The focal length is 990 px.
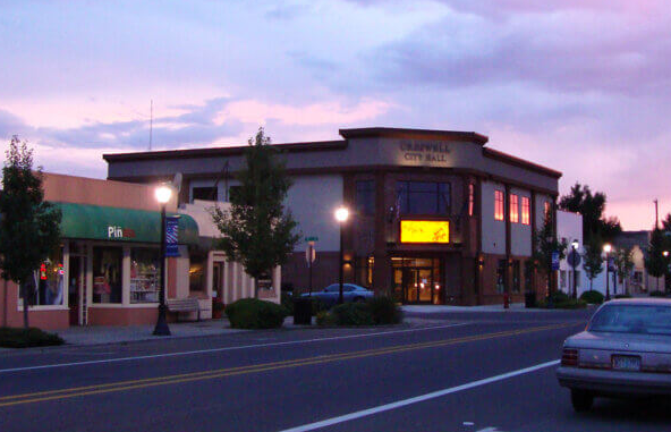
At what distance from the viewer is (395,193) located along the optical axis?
208ft

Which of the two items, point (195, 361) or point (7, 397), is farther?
point (195, 361)

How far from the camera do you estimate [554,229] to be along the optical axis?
7198 cm

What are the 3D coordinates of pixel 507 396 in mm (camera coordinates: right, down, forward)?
(2602, 2732, 15060)

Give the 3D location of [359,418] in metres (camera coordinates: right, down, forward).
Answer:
(0.31, 2.56, 12.52)

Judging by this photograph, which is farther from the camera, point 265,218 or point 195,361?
point 265,218

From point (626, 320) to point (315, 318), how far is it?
2836cm

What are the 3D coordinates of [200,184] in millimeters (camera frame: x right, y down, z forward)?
(-9548, -2236, 69739)

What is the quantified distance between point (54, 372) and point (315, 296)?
2915cm

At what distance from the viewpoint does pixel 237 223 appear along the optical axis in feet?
124

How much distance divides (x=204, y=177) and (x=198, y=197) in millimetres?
1578

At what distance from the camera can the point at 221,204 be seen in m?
56.9

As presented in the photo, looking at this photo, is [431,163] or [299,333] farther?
[431,163]

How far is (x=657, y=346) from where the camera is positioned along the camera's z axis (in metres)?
12.3

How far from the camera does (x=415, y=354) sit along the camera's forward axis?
74.5 ft

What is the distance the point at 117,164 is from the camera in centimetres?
7475

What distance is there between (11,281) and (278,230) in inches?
489

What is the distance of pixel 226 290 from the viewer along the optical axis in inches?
1643

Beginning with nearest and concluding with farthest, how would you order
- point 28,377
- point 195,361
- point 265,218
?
point 28,377 < point 195,361 < point 265,218

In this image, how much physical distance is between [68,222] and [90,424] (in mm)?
20191

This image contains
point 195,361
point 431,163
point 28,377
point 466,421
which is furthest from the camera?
point 431,163

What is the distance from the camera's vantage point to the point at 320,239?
64515 mm

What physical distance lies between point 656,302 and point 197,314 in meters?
26.3
